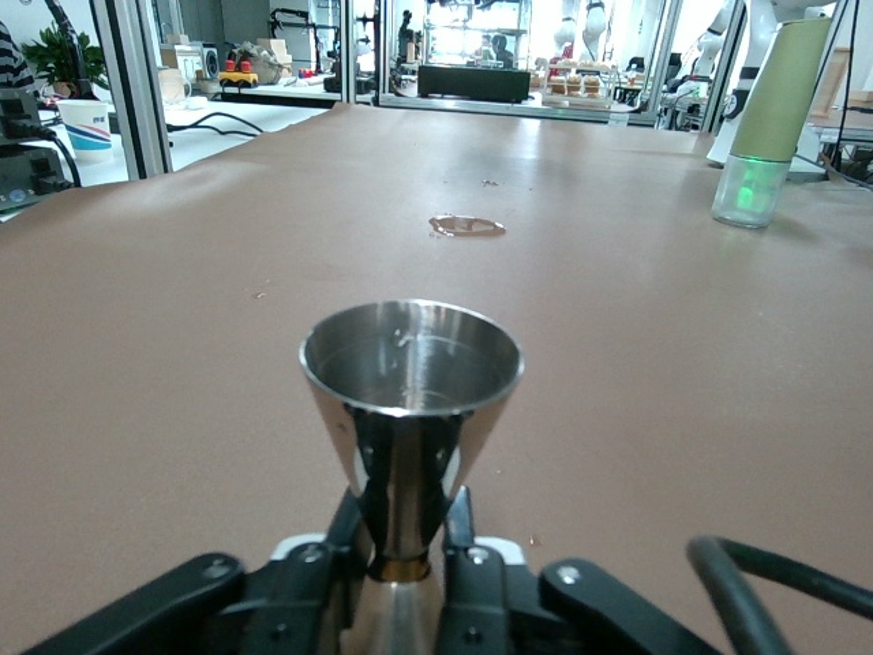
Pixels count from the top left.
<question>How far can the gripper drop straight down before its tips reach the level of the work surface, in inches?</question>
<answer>1.6 in</answer>
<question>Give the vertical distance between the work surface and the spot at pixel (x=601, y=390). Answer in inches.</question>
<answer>0.0 in</answer>
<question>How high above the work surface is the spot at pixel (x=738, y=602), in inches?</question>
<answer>2.6 in</answer>
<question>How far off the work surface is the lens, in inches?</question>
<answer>6.8 in</answer>
